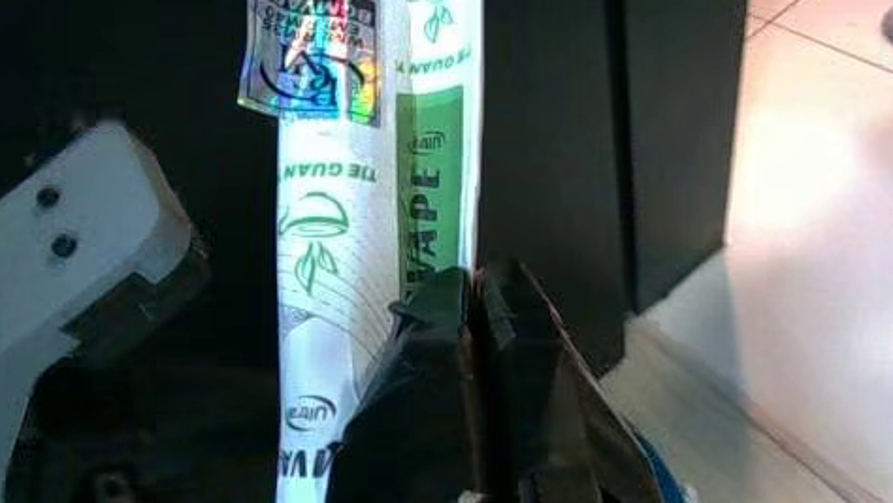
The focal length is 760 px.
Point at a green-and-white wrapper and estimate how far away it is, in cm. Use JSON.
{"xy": [336, 170], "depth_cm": 11.3}
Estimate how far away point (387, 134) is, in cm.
11.8
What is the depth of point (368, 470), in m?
0.070
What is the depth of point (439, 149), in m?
0.124
